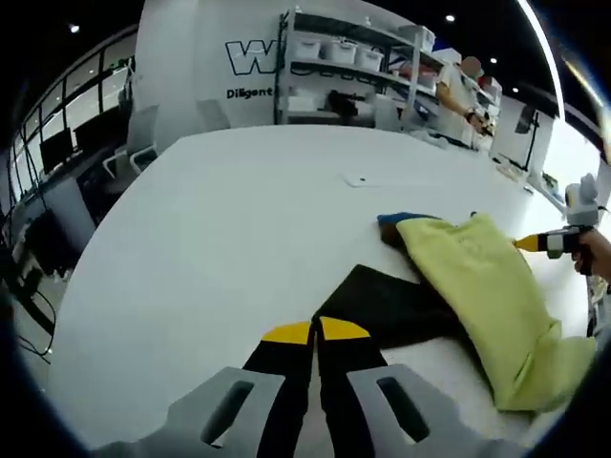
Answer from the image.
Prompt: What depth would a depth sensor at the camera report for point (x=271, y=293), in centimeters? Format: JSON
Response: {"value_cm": 15.9}

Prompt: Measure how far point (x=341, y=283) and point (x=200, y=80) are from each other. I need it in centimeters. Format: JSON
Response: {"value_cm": 249.9}

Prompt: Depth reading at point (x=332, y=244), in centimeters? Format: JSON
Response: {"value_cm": 21.1}

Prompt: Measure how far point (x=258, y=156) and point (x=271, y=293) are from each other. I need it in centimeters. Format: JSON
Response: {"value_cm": 34.9}

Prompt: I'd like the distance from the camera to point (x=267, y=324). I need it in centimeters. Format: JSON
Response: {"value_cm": 13.6}

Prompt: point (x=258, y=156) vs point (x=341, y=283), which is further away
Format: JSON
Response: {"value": "point (x=258, y=156)"}

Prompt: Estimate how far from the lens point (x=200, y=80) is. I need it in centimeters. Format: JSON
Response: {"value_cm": 154.0}

